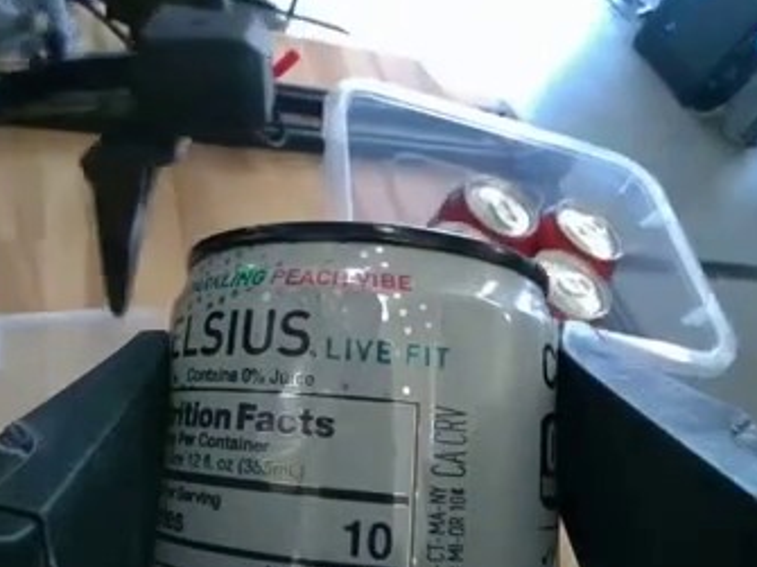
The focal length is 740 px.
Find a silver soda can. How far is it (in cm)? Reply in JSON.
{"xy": [355, 441], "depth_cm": 8.1}
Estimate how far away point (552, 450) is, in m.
0.089
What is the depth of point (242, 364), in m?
0.087
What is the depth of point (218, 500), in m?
0.084
